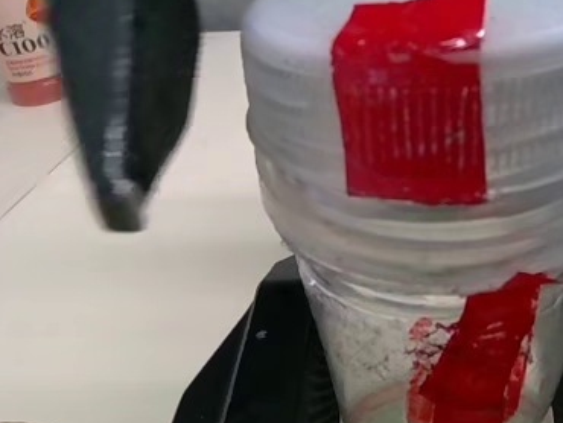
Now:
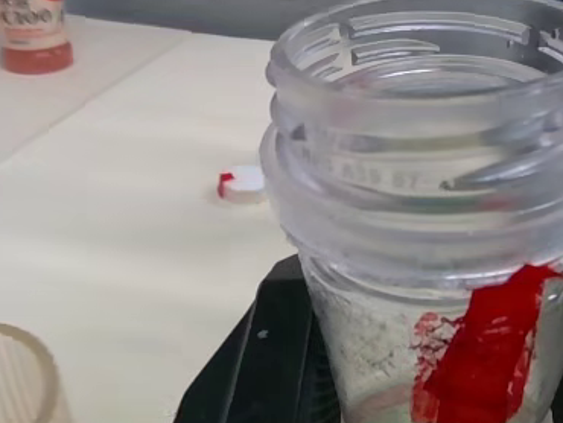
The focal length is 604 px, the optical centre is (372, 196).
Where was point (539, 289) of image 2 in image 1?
on the gripper
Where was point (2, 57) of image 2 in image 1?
[8, 91]
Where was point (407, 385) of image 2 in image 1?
moved
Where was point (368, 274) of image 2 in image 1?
moved
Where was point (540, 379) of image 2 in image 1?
on the gripper
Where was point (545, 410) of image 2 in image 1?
on the gripper
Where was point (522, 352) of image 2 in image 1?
on the gripper
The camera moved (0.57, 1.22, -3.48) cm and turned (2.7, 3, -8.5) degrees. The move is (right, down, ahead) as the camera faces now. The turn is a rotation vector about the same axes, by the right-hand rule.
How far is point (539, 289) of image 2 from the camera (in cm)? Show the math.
In image 1: it moves with the camera, so can't triangulate
Depth ≈ 5.9 cm
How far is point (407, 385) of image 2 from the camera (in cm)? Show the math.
In image 1: it moved, so can't triangulate
Depth ≈ 6.5 cm
